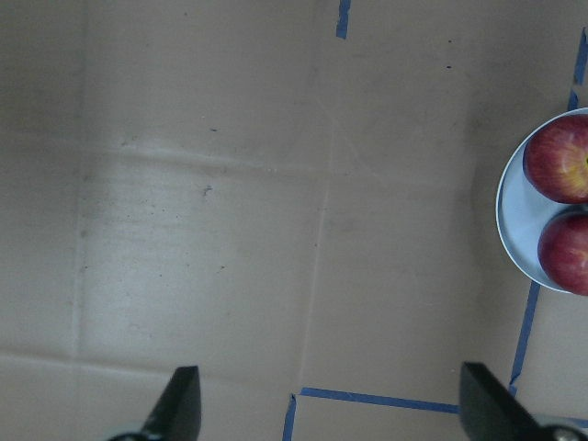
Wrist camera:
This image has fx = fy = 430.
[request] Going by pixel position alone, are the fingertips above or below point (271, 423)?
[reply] The fingertips appear above point (271, 423) in the image.
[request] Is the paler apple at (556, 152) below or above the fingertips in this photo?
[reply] The paler apple at (556, 152) appears above the fingertips in the photo.
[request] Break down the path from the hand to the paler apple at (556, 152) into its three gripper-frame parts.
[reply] 206 millimetres right, 93 millimetres up and 210 millimetres forward, relative to the hand.
